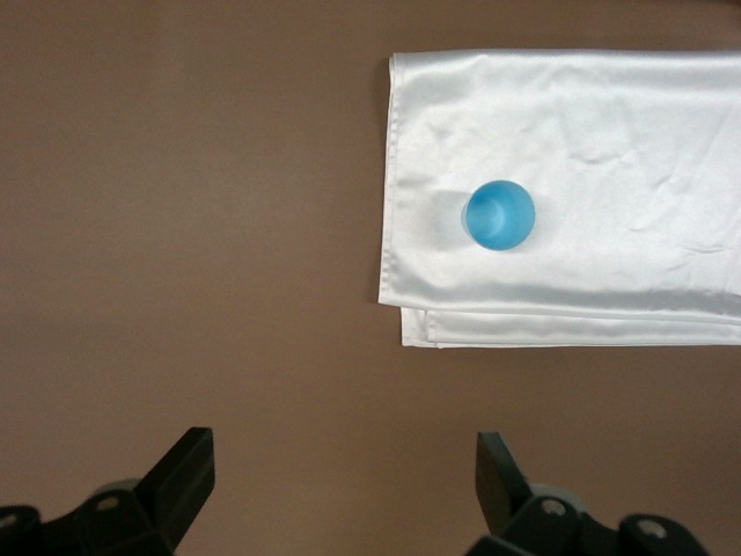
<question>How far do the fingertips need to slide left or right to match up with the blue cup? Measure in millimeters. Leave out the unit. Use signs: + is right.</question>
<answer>+143</answer>
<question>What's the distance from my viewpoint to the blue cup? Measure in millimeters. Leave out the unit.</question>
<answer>470</answer>
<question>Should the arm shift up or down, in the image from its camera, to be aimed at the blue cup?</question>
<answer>up</answer>
